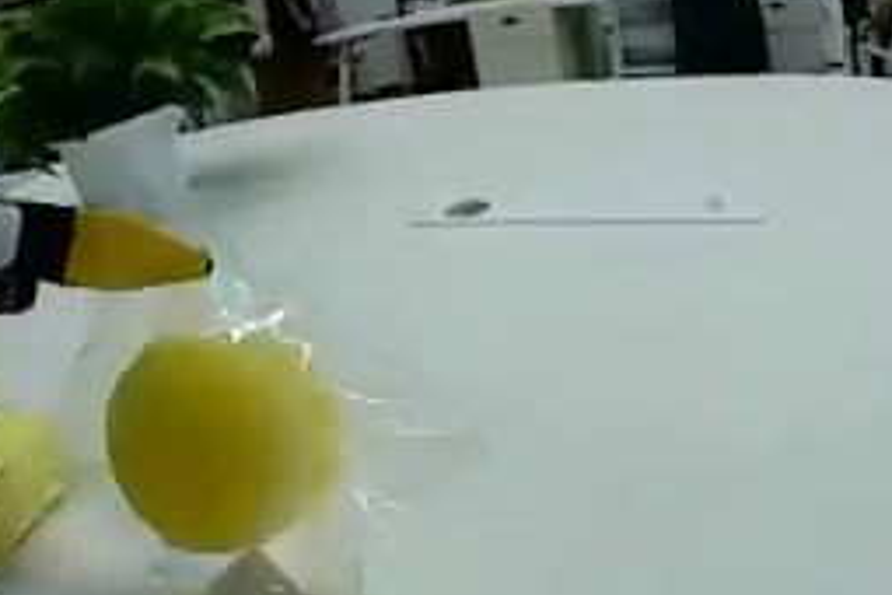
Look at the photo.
Would a depth camera at this viewpoint give the round yellow block at column 222, row 432 a greater depth reading than the plant?
=> no
If the plant swapped spots with whatever lies at the centre of the frame, would the plant head left or right?
=> right
For someone facing the lens head-on, which arm, right or left, could reach the plant without crossing their body?
=> right
If the image were rotated a full 360 degrees, which side would the round yellow block at column 222, row 432 be on, right or left?
=> left
